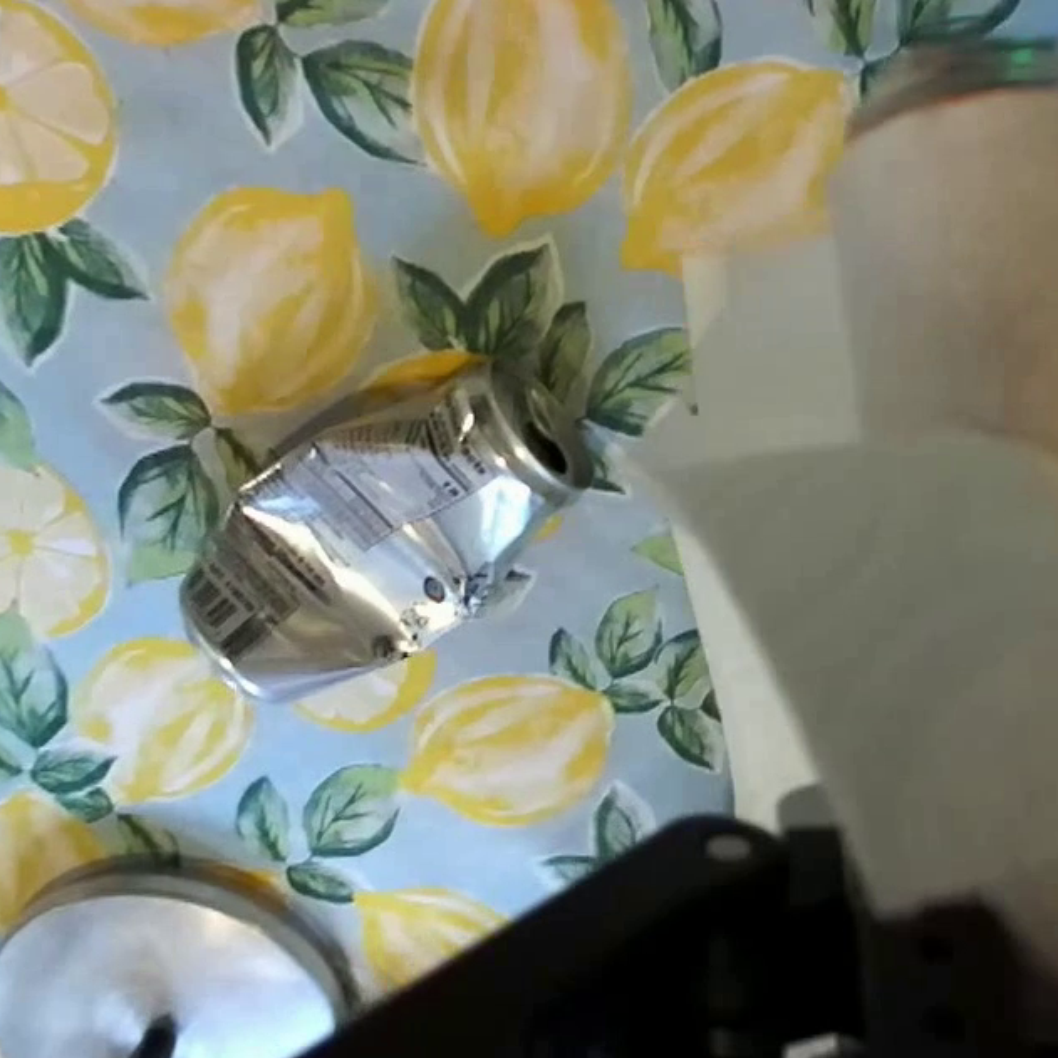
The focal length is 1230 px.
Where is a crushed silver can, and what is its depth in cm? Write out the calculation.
Pixel: (374, 535)
Endpoints: (187, 629), (570, 424)
Size in pixels = sqrt((570 - 187)^2 + (629 - 424)^2) = 434 px
Actual size: about 15.1 cm
Depth = focal length * actual size / size in pixels = 1230 * 15.1 / 434 = 42.8 cm
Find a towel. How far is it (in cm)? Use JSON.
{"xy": [951, 637], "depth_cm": 13.3}
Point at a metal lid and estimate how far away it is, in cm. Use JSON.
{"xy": [155, 988], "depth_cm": 52.7}
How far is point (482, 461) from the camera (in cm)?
39.5
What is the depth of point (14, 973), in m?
0.526
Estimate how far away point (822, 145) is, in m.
0.401
